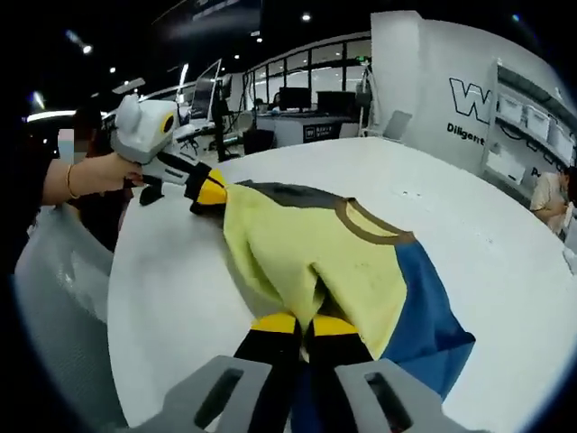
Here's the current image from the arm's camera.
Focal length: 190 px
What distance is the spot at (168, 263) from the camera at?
220 millimeters
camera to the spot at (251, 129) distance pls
2485 millimeters
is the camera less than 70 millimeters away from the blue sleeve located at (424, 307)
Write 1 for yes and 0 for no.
0
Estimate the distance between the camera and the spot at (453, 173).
538 millimeters
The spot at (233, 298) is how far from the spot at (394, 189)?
382 millimeters
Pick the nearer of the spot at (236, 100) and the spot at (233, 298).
the spot at (233, 298)
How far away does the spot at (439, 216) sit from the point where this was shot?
299 millimeters
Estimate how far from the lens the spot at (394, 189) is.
386 millimeters
